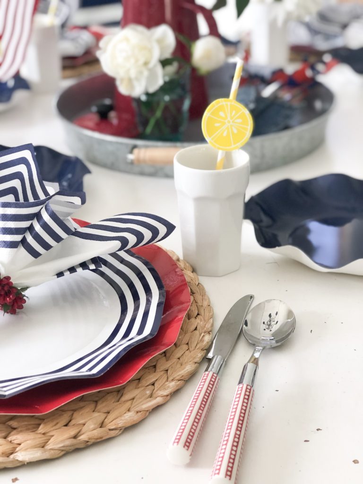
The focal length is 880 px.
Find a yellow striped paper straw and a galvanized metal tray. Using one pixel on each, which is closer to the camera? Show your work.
Yellow striped paper straw: pixel (230, 97), depth ≈ 90.6 cm
Galvanized metal tray: pixel (161, 161), depth ≈ 114.4 cm
Compare the depths: 90.6 < 114.4
Answer: yellow striped paper straw
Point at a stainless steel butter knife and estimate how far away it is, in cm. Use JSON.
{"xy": [208, 383], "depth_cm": 77.6}
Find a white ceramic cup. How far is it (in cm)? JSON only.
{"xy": [211, 207], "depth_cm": 92.1}
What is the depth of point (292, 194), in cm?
106.1
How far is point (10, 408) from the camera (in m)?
0.755
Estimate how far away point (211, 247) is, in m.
0.948
